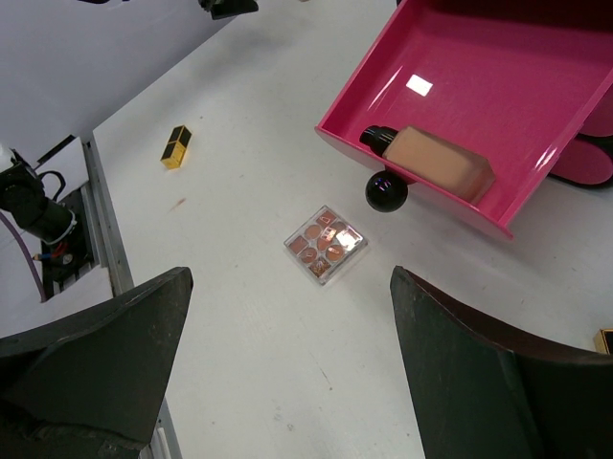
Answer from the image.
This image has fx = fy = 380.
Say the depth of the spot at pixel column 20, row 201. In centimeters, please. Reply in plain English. Roughly 53.9 cm.
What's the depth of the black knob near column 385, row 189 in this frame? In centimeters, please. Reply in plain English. The black knob near column 385, row 189 sits about 26.6 cm away.
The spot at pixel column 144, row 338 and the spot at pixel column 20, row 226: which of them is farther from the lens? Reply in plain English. It's the spot at pixel column 20, row 226.
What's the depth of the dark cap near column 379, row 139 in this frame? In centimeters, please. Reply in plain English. It's 28.4 cm away.
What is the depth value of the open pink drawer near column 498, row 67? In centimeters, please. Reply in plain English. Approximately 27.2 cm.
